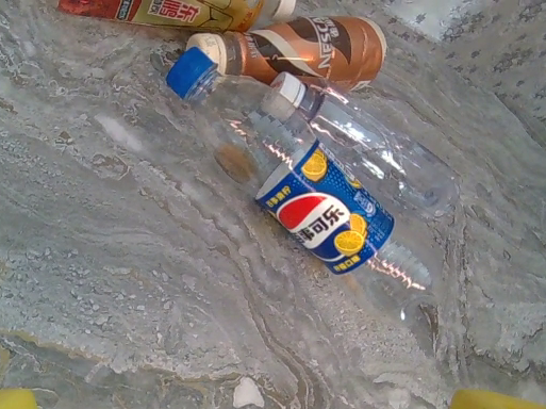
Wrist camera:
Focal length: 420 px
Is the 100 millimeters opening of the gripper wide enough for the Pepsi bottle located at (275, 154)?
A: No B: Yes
B
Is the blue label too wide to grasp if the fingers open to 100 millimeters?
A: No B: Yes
A
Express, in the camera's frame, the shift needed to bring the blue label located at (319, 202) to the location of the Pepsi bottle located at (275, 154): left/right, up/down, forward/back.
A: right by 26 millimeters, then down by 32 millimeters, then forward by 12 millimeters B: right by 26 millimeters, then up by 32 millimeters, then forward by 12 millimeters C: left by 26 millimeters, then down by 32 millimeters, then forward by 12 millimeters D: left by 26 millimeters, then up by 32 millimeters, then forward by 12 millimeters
D
